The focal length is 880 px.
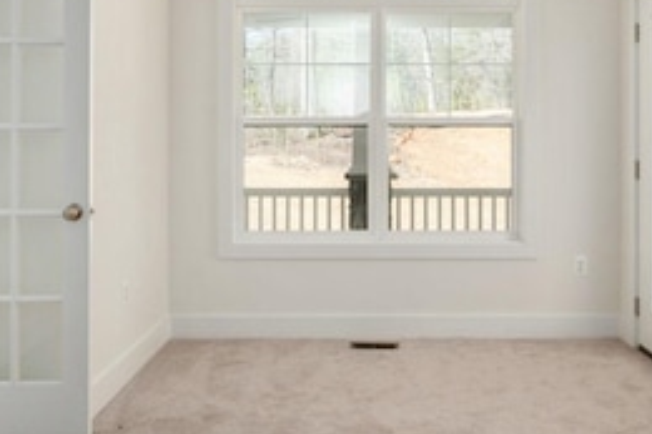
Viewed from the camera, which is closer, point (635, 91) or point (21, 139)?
point (21, 139)

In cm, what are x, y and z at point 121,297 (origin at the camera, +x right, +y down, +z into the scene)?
(-99, 38, 454)

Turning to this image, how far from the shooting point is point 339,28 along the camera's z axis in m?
5.50

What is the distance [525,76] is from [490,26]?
404 mm

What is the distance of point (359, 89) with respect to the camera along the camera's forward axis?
217 inches

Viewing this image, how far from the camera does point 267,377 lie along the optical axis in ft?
15.1

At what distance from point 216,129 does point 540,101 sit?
1.99m

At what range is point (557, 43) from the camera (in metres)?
5.23

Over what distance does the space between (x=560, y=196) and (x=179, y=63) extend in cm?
247

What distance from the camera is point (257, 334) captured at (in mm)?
5505

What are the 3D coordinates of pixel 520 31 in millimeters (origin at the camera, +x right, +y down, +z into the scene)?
(1211, -1154, 5303)

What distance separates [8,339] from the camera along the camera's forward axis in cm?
379

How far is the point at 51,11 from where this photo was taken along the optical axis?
3.64 metres

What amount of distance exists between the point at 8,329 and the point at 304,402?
1.31 meters

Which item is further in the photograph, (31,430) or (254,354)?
(254,354)

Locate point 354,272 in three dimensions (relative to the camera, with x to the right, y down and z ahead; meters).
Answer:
(0.19, 0.33, 5.48)

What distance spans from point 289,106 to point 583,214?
1952 millimetres

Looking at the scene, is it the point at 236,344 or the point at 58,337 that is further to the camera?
the point at 236,344

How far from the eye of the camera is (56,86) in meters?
3.67

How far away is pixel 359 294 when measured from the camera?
5.49 metres

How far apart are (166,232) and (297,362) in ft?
3.96
